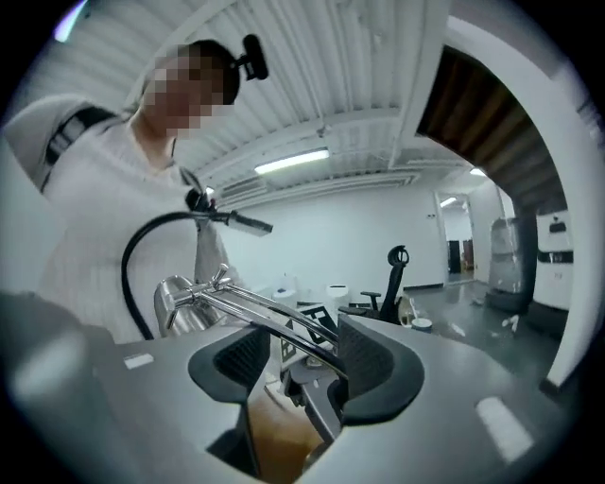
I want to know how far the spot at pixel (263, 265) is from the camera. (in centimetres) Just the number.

322.2

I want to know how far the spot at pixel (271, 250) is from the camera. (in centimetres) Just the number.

318.8

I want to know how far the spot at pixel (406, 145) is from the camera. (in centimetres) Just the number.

148.0

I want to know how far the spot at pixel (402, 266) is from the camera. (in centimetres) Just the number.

97.7

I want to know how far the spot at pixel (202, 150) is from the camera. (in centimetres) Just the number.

177.3

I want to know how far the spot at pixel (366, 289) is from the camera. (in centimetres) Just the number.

253.1

